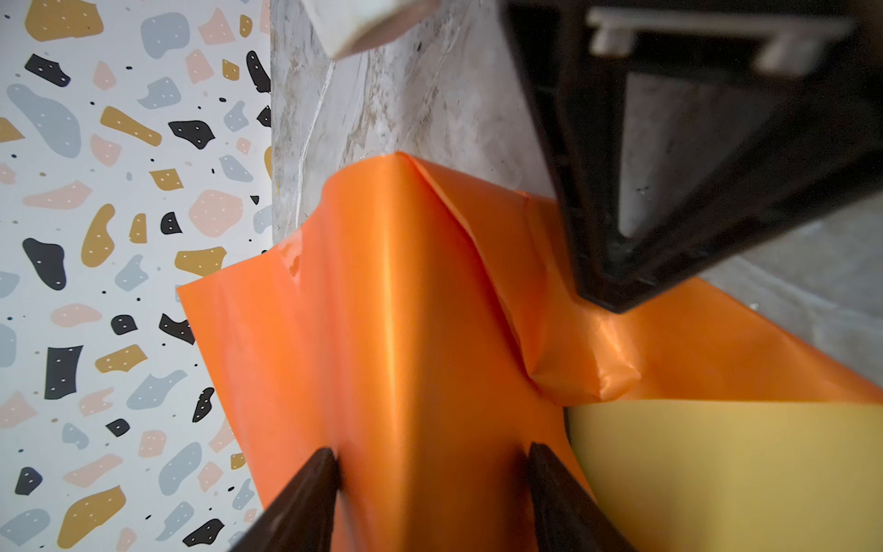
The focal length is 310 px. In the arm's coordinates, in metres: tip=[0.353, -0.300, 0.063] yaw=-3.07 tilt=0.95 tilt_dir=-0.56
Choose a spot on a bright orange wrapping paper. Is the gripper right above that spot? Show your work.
Bright orange wrapping paper: at (406, 340)
Spot straight below the gripper: (437, 462)
Offset right in the image ≈ 0.019 m (measured in the arm's xy plane; from this camera angle, the point appears left of the landing spot)
Offset up in the image ≈ 0.040 m
Image right, in the arm's axes = (cos(yaw), sin(yaw)) = (cos(-3.07), sin(-3.07)) = (-0.997, -0.072)
Image up, in the arm's axes = (-sin(yaw), cos(yaw)) = (0.072, -0.997)
Move = offset right × image right + offset up × image up = 0.019 × (-0.997, -0.072) + 0.040 × (0.072, -0.997) = (-0.016, -0.041) m
New position = tip + move = (0.353, -0.300) + (-0.016, -0.041) = (0.337, -0.341) m
Distance to move = √((-0.016)² + (-0.041)²) = 0.044 m
Lined up (within 0.02 m)? 0.044 ≥ 0.02, so no
